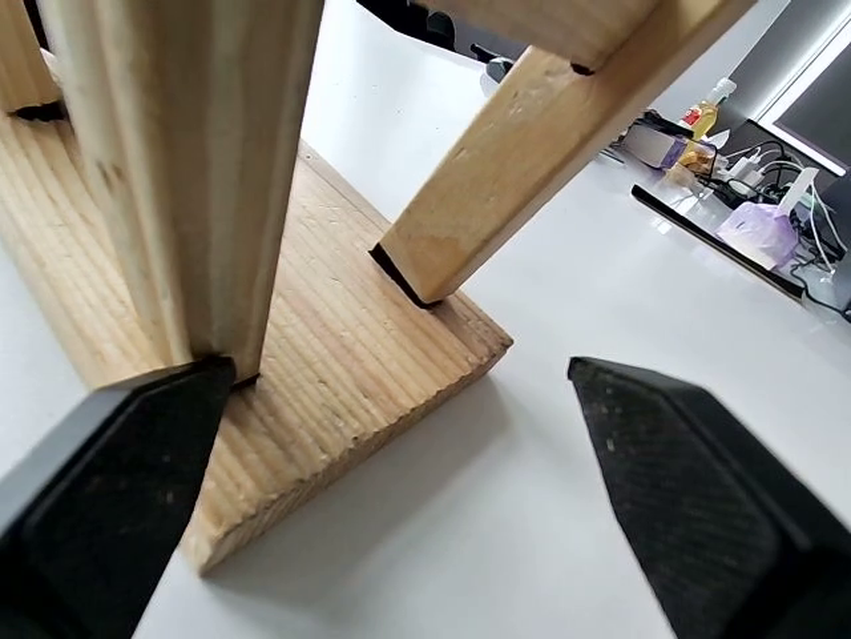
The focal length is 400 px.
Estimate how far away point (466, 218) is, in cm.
14.2
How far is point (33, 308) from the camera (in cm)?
12.5
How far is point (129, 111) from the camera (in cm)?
5.7
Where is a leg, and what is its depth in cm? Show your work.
Location: (551, 116)
Endpoints: (512, 72), (592, 156)
Size in the image = sqrt((592 - 512)^2 + (156 - 72)^2) = 116 px
Real size ≈ 3.5 cm
Distance = focal length * real size / size in the image = 400 * 3.5 / 116 = 12.1 cm
